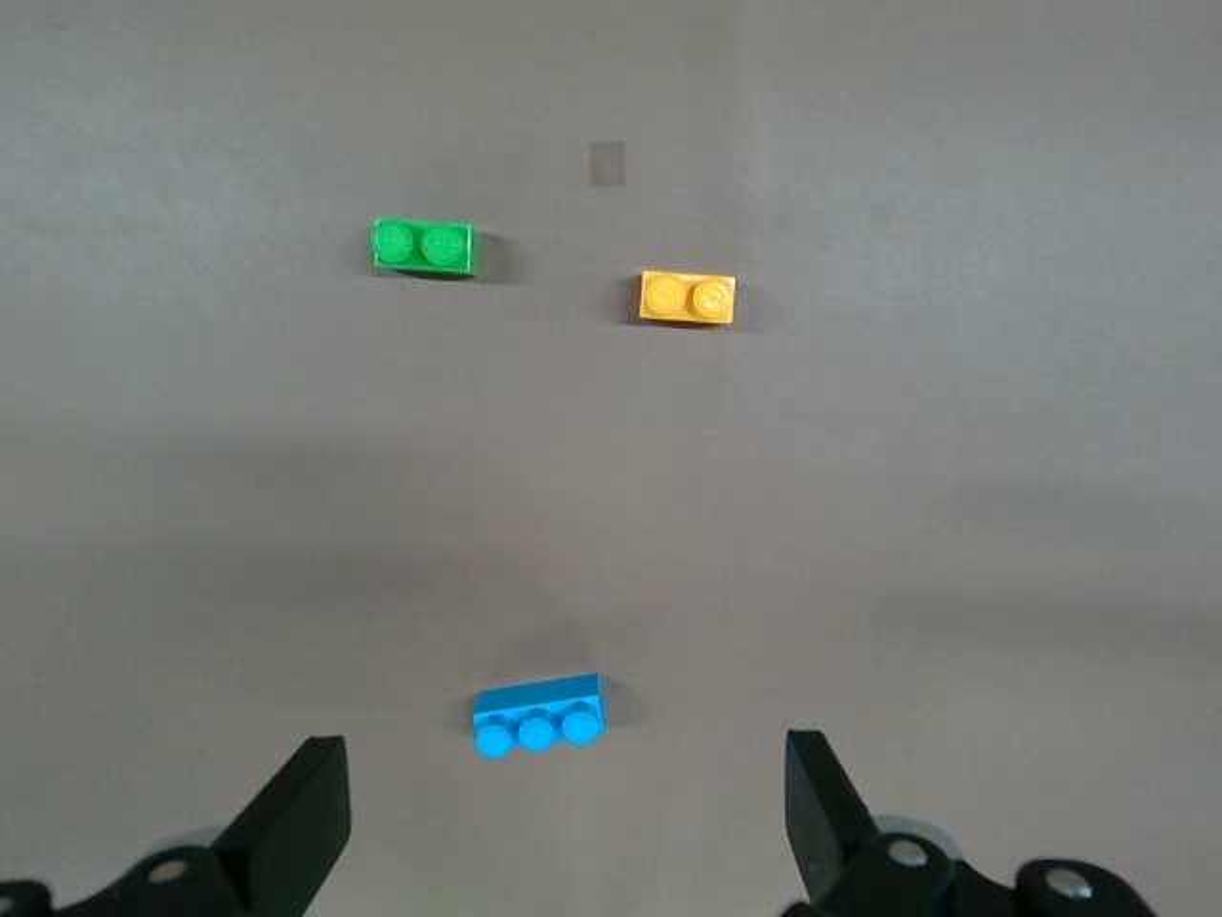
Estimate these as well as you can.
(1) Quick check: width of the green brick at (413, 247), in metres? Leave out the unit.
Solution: 0.033
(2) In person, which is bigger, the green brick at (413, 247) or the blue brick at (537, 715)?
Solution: blue brick
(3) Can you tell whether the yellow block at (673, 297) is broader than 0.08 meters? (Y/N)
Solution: N.
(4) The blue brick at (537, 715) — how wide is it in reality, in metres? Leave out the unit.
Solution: 0.054
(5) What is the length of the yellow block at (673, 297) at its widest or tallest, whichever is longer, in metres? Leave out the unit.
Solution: 0.061
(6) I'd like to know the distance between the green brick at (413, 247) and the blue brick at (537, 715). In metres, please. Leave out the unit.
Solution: 0.340
